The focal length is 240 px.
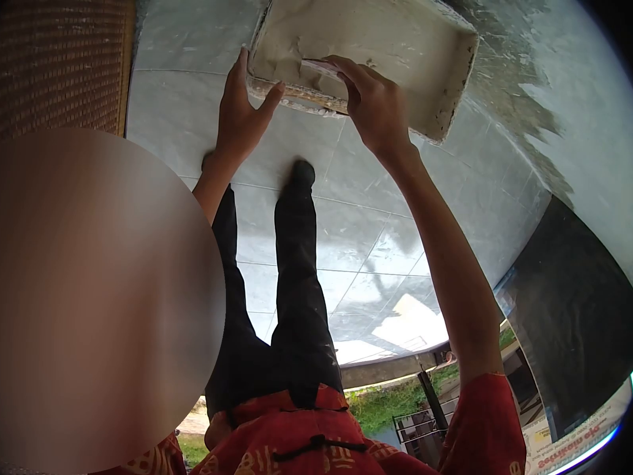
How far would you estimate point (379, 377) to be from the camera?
237.6 centimetres

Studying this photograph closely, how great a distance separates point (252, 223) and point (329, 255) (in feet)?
1.440

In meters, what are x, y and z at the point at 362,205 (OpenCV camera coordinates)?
(0.211, -0.148, 1.096)

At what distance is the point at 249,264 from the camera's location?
3.863 feet

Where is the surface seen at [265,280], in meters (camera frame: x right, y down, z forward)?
(-0.267, 0.226, 1.259)

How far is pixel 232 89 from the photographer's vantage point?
0.260 metres

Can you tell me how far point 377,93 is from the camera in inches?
8.47

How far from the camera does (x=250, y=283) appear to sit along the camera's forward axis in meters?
1.259

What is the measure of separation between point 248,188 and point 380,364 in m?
2.468

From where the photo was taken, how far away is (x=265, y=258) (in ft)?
3.788

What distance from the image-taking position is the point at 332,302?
4.972 feet

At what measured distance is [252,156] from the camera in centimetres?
84.7

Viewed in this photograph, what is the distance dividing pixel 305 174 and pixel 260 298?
2.556 feet

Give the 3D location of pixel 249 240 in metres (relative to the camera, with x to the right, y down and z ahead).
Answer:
(-0.297, 0.013, 1.058)

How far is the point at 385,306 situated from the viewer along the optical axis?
1742mm

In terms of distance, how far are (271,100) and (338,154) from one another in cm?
68.2

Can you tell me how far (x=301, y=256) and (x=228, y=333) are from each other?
0.974ft

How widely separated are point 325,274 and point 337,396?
0.942 m
